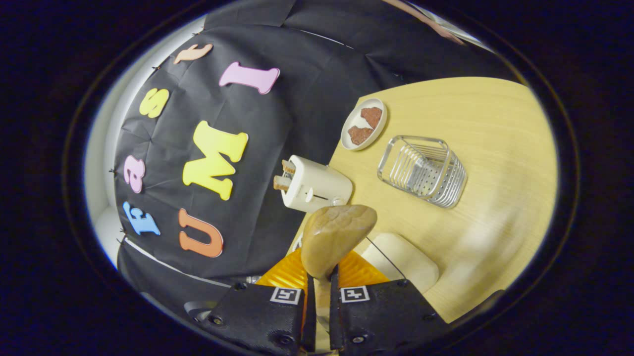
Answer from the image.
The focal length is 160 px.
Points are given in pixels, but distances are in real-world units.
**Question:** The point at x=290, y=257 is how far from the point at x=370, y=143?
**Answer:** 38.9cm.

**Question:** What's the camera depth reading for the point at x=443, y=201?
**Answer:** 17.7cm.

**Question:** How far from the camera would you say the point at x=361, y=68 is?
**Answer:** 61.6cm.

